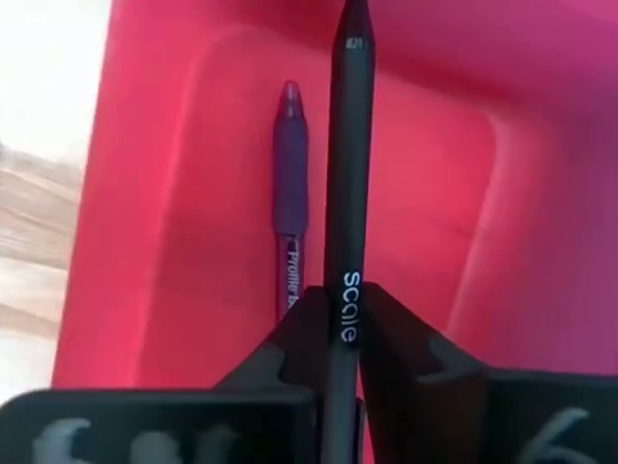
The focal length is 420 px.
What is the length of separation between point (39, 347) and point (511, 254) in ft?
0.577

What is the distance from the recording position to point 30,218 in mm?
127

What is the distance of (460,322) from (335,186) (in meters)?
0.102

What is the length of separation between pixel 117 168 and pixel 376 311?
0.096 meters

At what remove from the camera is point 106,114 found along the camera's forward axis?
0.419 ft

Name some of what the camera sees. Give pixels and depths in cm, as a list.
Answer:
- purple pen [290, 193]: 14.2 cm
- black pen [350, 168]: 10.0 cm

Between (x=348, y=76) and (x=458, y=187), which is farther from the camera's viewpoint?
(x=458, y=187)

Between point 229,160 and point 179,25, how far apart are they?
4.5 centimetres

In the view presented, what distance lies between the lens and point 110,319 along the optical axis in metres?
0.138

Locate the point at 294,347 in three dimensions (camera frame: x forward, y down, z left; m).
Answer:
(0.069, 0.019, 0.003)

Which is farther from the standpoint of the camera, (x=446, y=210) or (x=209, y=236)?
(x=446, y=210)

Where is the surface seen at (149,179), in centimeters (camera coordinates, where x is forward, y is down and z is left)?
(13.6, -1.7, 5.3)

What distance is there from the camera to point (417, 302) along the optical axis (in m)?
0.168

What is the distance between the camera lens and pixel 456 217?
0.167 metres

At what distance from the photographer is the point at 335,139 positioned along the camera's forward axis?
0.332 feet

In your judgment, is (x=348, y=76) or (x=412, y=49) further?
(x=412, y=49)

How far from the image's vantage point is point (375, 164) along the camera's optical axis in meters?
0.154

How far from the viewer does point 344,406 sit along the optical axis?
0.094m
